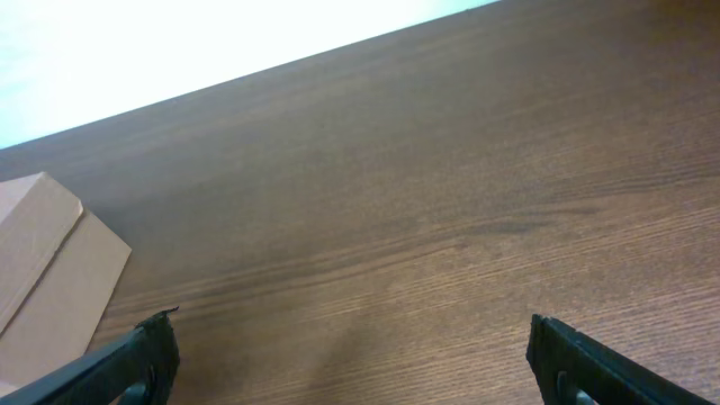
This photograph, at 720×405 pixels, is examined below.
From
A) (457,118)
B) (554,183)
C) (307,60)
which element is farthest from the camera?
(307,60)

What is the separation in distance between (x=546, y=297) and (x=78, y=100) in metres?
0.68

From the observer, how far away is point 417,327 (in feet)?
0.75

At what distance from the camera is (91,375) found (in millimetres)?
65

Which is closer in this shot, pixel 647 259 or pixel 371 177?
pixel 647 259

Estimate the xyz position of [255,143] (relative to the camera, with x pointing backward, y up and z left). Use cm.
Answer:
(-42.2, 6.7, 11.6)

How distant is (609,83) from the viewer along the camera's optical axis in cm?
35.3

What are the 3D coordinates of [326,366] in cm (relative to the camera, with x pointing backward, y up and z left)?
(-22.4, -10.1, 1.8)

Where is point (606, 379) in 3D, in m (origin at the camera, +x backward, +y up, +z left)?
(-0.067, -0.033, -0.047)

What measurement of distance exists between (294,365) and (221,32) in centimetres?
48.6

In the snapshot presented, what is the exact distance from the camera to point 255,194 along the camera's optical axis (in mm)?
357

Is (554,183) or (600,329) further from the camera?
(554,183)

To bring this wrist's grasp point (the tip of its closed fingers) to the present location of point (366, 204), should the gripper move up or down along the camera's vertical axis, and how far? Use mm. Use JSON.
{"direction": "up", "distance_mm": 32}

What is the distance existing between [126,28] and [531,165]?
551mm

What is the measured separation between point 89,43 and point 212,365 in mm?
511

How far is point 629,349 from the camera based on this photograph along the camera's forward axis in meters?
0.19

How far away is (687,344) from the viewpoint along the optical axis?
189mm

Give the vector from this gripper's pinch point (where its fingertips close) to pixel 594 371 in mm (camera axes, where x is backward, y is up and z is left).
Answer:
(24, 2, -47)

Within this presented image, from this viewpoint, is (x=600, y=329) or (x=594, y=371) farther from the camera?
(x=600, y=329)

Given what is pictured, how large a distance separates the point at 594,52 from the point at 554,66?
0.05 m

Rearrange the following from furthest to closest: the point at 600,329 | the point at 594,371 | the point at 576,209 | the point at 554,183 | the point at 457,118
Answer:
the point at 457,118 > the point at 554,183 > the point at 576,209 > the point at 600,329 > the point at 594,371

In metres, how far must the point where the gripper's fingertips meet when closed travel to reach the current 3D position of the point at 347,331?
0.15

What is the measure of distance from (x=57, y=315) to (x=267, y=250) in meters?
0.15

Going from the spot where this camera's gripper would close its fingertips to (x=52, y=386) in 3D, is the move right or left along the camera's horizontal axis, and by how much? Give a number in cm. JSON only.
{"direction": "left", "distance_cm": 5.0}

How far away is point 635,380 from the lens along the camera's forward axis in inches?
2.45

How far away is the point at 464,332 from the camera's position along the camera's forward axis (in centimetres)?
21.9

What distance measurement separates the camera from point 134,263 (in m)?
0.33
